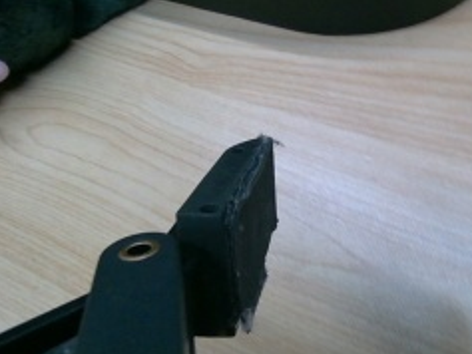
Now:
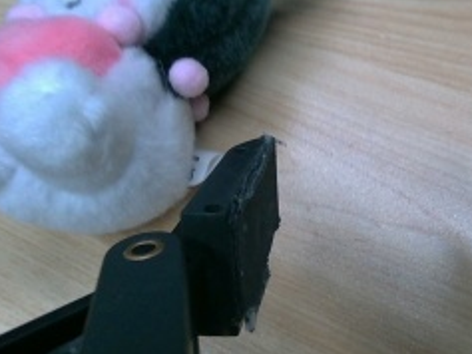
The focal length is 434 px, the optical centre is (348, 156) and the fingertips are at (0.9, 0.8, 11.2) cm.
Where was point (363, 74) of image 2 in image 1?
[302, 128]
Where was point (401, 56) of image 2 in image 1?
[337, 112]
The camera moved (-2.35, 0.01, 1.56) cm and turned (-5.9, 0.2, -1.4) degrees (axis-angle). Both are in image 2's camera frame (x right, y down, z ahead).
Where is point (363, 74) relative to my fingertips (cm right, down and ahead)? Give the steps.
In image 1: (302, 128)
Lens distortion: small
Without the rotation = (302, 128) rotated by (5.9, -0.2, 1.4) degrees = (301, 81)
Shift in x = 301 - 363 = -62 px
Pixels from centre = 301 - 348 = -47 px
Depth = (focal length * move right - pixels from centre * move ahead) / shift = (434 * (-2.35) - (-47) * 1.56) / (-62) = (-1019.9 - (-73.32)) / (-62) = -946.58 / (-62) = 15.3 cm
Right of the camera = (x - centre x) * depth / focal length = (363 - 348) * 15.3 / 434 = 0.5 cm
Down from the camera = (y - centre y) * depth / focal length = (74 - 156) * 15.3 / 434 = -2.9 cm
From the fingertips = (right, down, depth) - fingertips = (0.5, -2.9, 15.3) - (0.9, 0.8, 11.2) = (-0.4, -3.7, 4.1) cm
Would the fingertips close on that exact spot? no
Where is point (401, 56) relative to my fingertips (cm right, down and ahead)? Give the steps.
In image 1: (337, 112)
Lens distortion: small
Without the rotation = (337, 112) rotated by (5.9, -0.2, 1.4) degrees = (337, 66)
Shift in x = 337 - 401 = -64 px
Pixels from centre = 337 - 348 = -11 px
Depth = (focal length * move right - pixels from centre * move ahead) / shift = (434 * (-2.35) - (-11) * 1.56) / (-64) = (-1019.9 - (-17.16)) / (-64) = -1002.74 / (-64) = 15.7 cm
Right of the camera = (x - centre x) * depth / focal length = (401 - 348) * 15.7 / 434 = 1.9 cm
Down from the camera = (y - centre y) * depth / focal length = (56 - 156) * 15.7 / 434 = -3.6 cm
From the fingertips = (right, down, depth) - fingertips = (1.9, -3.6, 15.7) - (0.9, 0.8, 11.2) = (1.0, -4.4, 4.5) cm
Would the fingertips close on that exact spot? no
